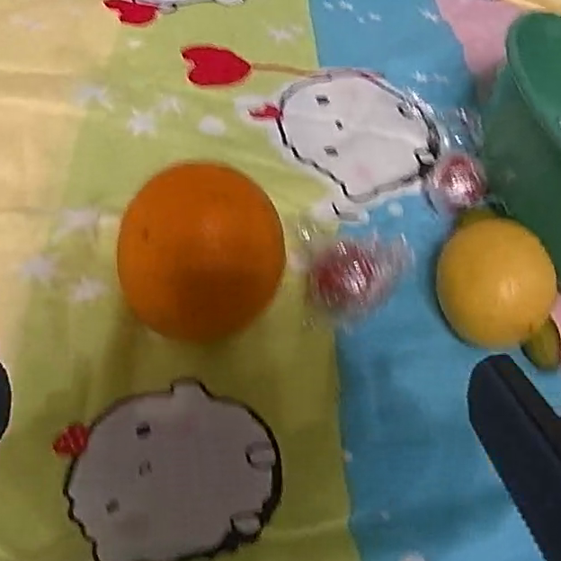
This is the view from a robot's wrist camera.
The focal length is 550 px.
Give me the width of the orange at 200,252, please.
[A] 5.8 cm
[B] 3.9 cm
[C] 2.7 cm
[A]
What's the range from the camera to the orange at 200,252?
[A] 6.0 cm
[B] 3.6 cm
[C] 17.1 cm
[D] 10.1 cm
[C]
